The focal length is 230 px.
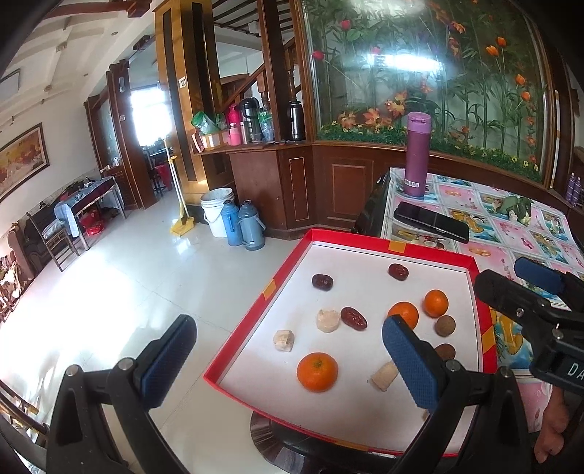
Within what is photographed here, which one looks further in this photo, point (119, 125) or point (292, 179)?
point (119, 125)

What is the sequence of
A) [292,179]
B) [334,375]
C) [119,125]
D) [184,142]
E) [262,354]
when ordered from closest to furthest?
[334,375]
[262,354]
[292,179]
[184,142]
[119,125]

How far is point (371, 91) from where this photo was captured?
1066 millimetres

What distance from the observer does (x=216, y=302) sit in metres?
1.31

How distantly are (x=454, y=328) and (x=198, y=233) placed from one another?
2140 mm

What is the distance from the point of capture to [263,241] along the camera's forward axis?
1.73 meters

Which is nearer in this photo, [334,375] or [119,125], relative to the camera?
[334,375]

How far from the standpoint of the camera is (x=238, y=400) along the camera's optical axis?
0.16m

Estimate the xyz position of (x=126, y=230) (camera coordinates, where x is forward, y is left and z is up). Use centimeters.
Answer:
(239.3, 214.1, 27.1)

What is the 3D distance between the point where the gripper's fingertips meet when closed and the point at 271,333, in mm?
114

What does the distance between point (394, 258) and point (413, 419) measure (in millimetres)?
226

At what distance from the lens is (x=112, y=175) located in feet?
9.17

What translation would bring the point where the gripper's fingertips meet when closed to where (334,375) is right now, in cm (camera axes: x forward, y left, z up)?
(3.3, -3.8, -6.8)

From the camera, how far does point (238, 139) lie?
5.105 feet

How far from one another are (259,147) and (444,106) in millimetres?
1271

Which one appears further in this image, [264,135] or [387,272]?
[264,135]

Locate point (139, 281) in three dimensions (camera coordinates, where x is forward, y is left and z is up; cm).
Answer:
(153.5, 122.1, -24.8)

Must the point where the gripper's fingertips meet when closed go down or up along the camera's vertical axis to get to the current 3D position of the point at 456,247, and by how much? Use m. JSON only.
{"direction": "up", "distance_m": 0.043}

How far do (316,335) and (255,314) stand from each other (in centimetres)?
6.8

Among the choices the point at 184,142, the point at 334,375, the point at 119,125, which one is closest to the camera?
the point at 334,375

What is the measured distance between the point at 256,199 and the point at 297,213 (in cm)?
33.5

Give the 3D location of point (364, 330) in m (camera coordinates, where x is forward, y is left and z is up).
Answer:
(0.216, -0.079, -0.083)

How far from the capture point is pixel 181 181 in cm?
203.3

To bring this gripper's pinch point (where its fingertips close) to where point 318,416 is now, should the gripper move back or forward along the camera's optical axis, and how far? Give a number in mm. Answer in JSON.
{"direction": "forward", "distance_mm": 19}

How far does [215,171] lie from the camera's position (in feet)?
6.33

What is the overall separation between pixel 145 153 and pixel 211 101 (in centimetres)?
203.5

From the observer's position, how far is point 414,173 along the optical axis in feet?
1.58
